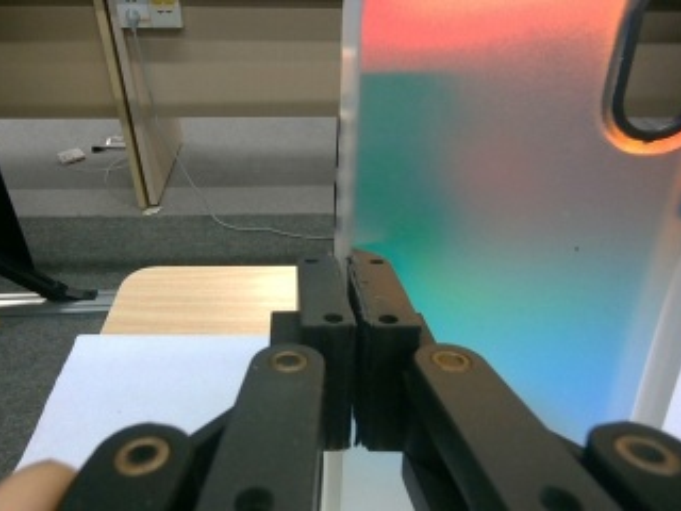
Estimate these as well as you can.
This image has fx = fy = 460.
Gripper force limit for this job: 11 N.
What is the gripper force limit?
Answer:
The gripper force limit is 11 N.
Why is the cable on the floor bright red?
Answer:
The cable on the floor isn't red; it is white or pale grey.
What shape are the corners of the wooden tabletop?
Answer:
Rounded
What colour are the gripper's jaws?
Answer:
Black
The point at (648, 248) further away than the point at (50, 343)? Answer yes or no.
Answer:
no
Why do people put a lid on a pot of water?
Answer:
A lid traps heat, so the water boils faster.
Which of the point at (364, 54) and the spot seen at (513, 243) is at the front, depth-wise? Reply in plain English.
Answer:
The closer one is the point at (364, 54).
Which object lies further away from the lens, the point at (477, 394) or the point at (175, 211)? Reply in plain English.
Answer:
It's the point at (175, 211).
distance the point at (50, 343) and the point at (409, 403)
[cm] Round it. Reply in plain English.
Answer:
About 127 centimeters apart.
